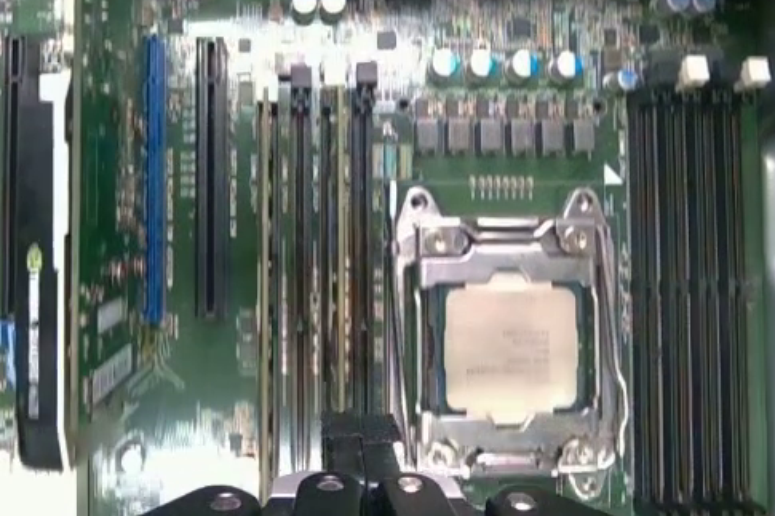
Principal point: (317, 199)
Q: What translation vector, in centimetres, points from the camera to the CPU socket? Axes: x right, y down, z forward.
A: [6.0, 5.8, 20.2]
